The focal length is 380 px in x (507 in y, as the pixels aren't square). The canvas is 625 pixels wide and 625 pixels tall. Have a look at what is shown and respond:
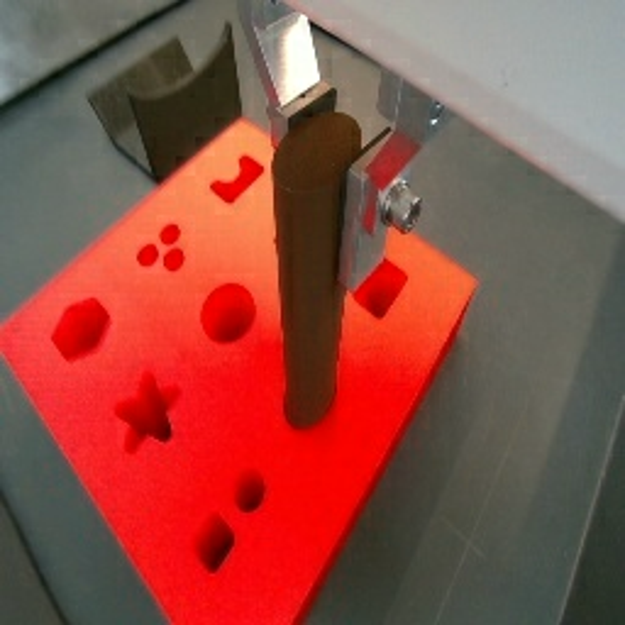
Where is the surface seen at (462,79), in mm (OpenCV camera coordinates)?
(29, -32, 69)

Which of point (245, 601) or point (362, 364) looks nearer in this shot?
point (245, 601)

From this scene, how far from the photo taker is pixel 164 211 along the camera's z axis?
29.5cm

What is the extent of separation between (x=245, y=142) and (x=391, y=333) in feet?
0.60

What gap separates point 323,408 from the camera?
0.677 ft

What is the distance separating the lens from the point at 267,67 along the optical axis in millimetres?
113

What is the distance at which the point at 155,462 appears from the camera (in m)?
0.21

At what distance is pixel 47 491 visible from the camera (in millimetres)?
250

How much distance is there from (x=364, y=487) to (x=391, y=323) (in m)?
0.08

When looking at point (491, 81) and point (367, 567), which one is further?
point (367, 567)

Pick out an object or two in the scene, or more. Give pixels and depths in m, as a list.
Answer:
- red board (318,489): 0.200 m

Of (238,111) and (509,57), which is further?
(238,111)

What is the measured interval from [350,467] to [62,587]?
0.18 metres

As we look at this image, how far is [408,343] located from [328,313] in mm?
109

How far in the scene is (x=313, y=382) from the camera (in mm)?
178

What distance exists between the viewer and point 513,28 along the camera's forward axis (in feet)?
0.20

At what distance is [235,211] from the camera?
0.29m

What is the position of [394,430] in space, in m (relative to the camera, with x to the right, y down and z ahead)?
(0.050, 0.049, 0.214)
